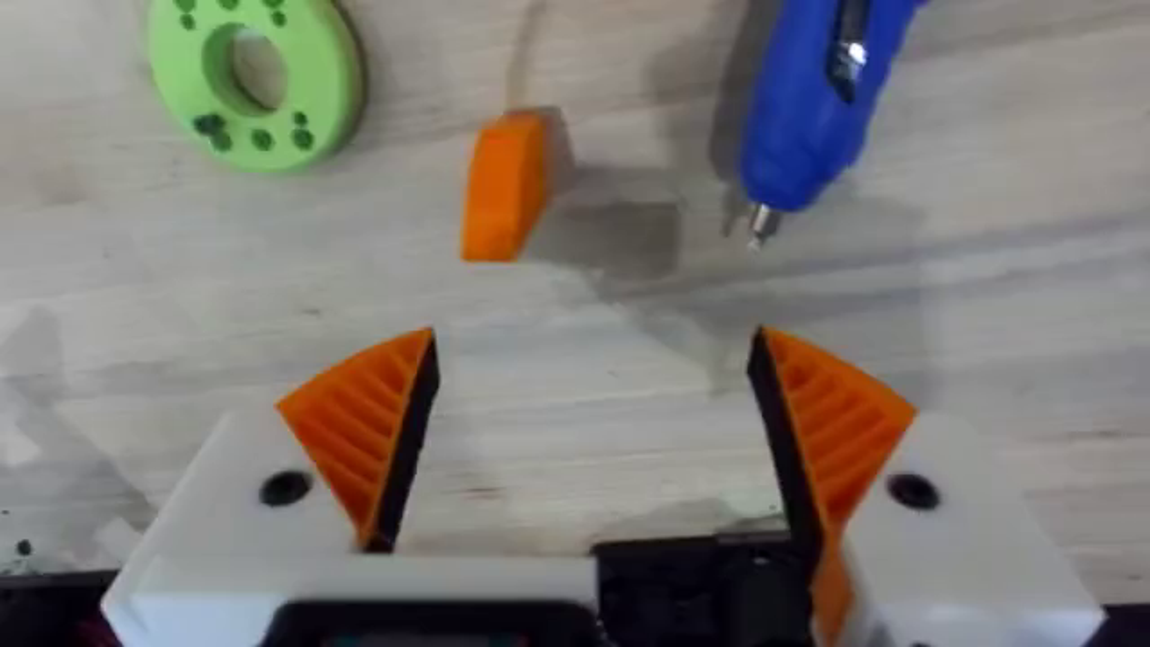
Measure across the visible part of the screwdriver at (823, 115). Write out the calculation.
True span ≈ 4.7 cm
Endpoints: (751, 84), (865, 134)
Span in the image = sqrt((865 - 751)^2 + (134 - 84)^2) = 124 px
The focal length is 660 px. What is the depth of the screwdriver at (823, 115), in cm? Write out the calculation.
Distance from the camera = focal length * true span / span in the image = 660 * 4.7 / 124 = 25.0 cm
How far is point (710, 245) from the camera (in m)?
0.312
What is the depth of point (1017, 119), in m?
0.277
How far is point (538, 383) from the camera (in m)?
0.352
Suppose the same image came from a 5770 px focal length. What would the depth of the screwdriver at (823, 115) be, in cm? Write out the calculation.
Distance from the camera = focal length * true span / span in the image = 5770 * 4.7 / 124 = 218.7 cm
